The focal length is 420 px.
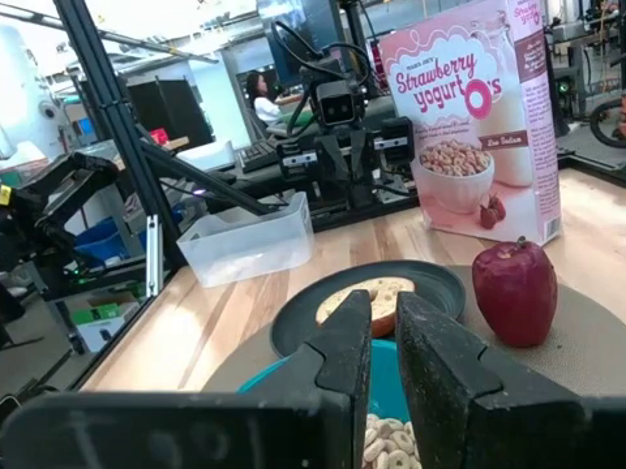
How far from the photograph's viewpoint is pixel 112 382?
19.33 inches

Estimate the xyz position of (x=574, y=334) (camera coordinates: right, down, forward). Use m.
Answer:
(0.216, 0.082, 0.332)

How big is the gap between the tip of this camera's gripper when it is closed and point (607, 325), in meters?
0.320

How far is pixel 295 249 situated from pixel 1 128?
16.444ft

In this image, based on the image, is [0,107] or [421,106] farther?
[0,107]

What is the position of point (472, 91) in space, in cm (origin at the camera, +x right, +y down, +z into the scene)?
(18.0, -16.1, 46.4)

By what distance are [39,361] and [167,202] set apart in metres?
3.050

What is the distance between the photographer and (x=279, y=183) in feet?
4.027

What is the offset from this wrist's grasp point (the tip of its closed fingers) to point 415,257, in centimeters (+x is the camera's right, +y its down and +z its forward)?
(11.9, 1.1, 45.2)

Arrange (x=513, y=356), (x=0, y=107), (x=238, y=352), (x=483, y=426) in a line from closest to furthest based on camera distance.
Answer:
(x=483, y=426)
(x=513, y=356)
(x=238, y=352)
(x=0, y=107)

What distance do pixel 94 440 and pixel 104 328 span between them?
326.4 centimetres

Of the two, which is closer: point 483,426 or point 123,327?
point 483,426

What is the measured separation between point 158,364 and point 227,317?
0.101m

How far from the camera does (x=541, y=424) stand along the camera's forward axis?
4.0cm

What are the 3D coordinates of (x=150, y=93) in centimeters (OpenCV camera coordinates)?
(-157.2, -138.1, 425.6)

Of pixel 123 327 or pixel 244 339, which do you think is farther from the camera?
pixel 123 327

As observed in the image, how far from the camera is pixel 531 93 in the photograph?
43.3 centimetres

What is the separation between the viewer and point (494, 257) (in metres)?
0.328

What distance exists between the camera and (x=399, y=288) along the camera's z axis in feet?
1.446

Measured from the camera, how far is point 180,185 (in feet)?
2.844

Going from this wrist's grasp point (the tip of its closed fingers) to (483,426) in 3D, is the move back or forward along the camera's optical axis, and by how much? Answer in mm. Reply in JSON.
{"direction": "back", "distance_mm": 54}

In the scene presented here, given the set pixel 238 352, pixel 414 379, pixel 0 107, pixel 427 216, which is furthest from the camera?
pixel 0 107

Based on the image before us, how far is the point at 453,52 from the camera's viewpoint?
1.499 feet

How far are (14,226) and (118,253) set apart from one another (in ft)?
7.235

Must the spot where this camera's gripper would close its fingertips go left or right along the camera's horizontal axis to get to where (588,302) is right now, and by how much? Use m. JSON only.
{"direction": "right", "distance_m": 0.230}

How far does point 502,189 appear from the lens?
19.54 inches

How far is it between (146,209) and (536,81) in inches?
26.17
